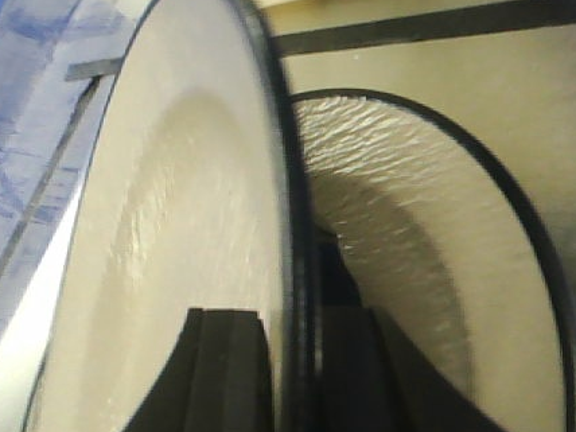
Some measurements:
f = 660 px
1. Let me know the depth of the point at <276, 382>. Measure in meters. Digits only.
0.095
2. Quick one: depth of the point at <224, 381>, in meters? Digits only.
0.095
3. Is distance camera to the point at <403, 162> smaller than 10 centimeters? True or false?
false
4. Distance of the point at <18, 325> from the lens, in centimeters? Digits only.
44.6
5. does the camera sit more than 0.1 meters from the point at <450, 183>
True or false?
true
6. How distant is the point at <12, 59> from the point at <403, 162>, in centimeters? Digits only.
55.2
